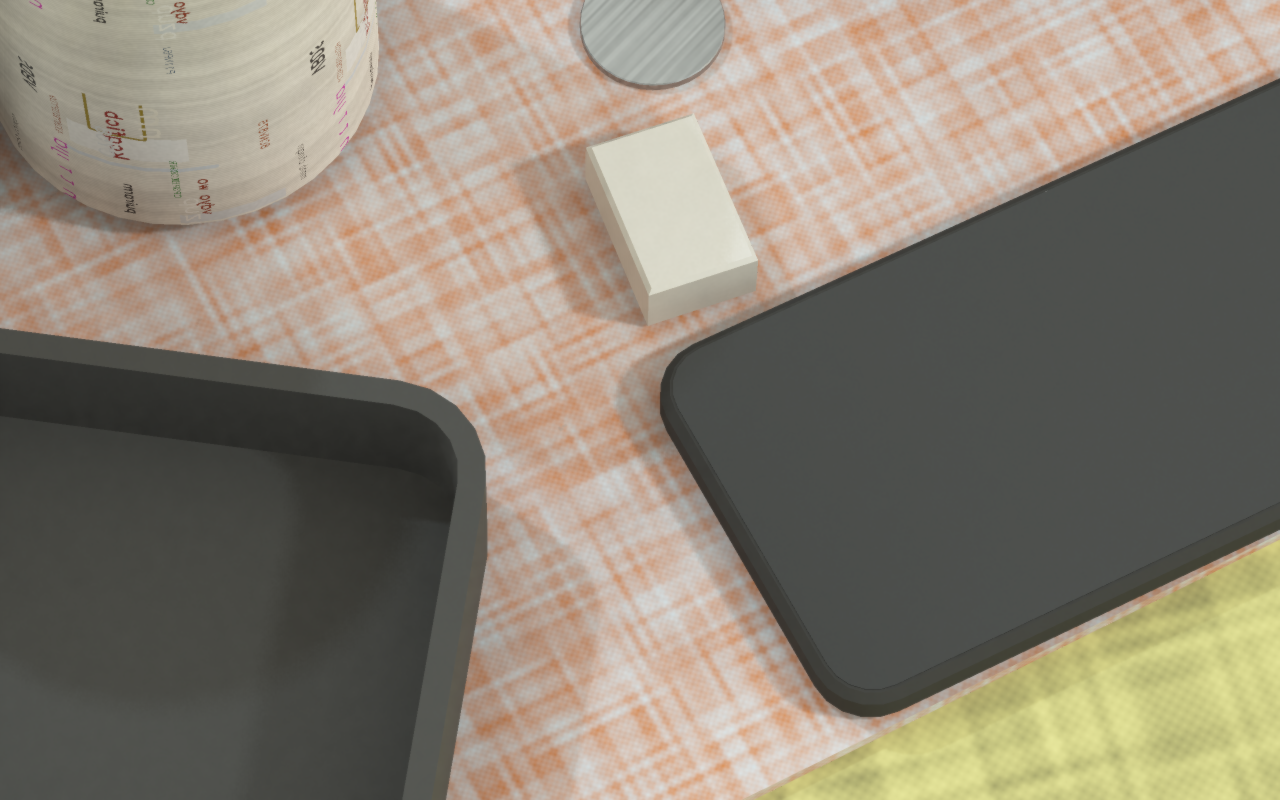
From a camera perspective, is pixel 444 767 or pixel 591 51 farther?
pixel 591 51

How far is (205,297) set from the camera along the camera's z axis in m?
0.828

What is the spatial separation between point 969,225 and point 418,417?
4.06 inches

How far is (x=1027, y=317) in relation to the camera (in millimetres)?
820

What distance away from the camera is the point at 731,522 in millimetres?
803

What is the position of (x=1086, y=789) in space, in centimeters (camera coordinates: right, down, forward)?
(7.2, 6.3, 79.3)

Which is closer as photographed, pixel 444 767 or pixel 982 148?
pixel 444 767

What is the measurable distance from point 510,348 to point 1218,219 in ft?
0.398

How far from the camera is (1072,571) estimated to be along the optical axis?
799 mm

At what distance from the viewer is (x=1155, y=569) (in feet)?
2.624

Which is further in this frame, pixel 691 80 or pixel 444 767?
pixel 691 80

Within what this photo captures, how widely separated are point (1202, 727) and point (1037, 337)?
7.1 cm

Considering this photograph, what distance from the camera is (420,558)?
2.637ft

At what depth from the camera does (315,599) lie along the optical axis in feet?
2.625

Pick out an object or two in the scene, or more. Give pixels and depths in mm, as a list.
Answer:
- block [671,219]: 823 mm

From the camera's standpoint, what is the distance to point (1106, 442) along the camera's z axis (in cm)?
80.9

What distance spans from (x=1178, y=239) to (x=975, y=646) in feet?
0.274

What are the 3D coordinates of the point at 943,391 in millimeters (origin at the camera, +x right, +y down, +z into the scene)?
(50, -1, 813)
